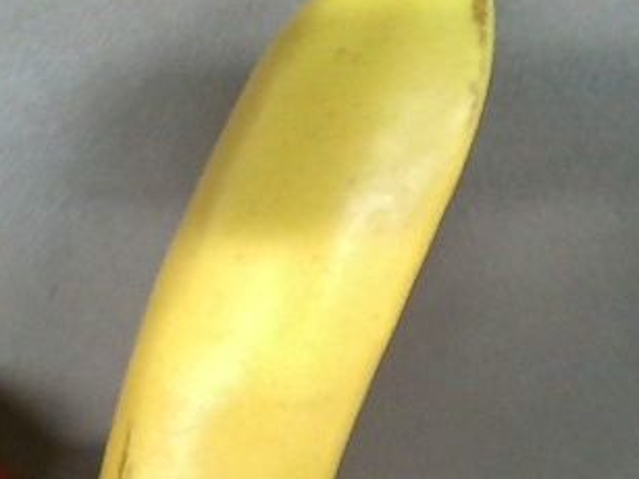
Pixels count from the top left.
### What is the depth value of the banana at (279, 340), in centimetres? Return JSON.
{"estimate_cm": 10.9}

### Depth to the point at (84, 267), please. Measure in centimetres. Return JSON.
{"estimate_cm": 17.5}

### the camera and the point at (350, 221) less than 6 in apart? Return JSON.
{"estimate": true}

